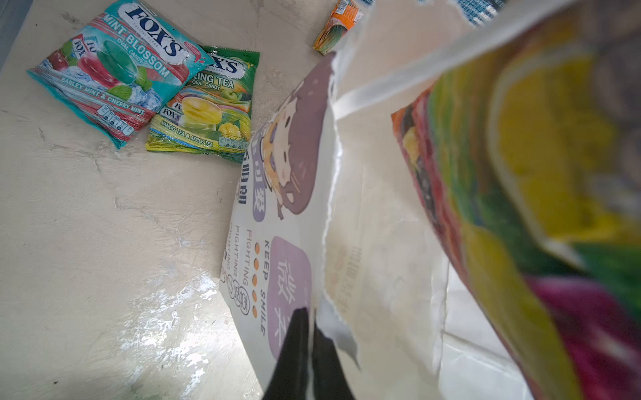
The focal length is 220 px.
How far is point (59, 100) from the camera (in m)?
0.262
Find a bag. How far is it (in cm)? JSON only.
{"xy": [114, 72], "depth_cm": 27.3}
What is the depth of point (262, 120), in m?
0.367
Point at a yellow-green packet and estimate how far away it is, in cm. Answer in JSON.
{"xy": [203, 120], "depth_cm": 30.8}
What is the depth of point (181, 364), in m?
0.287
